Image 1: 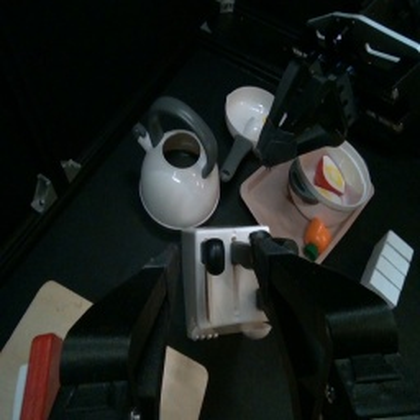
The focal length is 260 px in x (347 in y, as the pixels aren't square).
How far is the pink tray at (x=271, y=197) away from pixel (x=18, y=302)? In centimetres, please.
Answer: 38.4 centimeters
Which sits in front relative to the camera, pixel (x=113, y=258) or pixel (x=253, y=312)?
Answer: pixel (x=253, y=312)
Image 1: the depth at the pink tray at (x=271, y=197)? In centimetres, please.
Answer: 44.7 centimeters
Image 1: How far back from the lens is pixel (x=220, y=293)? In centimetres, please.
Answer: 23.3 centimeters
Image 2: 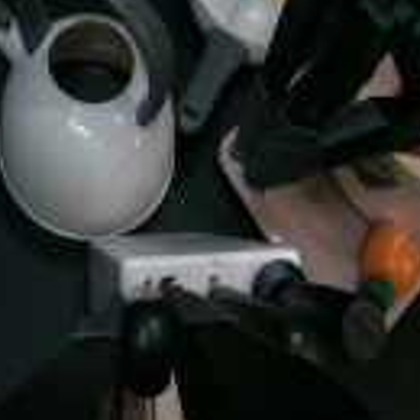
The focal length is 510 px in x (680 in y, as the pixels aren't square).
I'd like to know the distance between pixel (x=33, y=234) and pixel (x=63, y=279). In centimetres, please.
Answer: 3.2 centimeters
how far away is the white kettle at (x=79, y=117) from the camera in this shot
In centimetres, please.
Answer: 30.1 centimeters
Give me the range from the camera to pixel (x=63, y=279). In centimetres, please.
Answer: 32.3 centimeters
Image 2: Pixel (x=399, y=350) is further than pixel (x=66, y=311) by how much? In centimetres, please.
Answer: 5.0 centimeters
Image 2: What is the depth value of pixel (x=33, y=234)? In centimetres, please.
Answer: 33.0 centimeters
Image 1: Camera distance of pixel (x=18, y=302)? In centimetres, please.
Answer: 32.1 centimeters
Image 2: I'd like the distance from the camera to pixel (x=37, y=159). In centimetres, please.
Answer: 30.5 centimeters
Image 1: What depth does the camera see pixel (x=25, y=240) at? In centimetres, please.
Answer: 34.0 centimeters
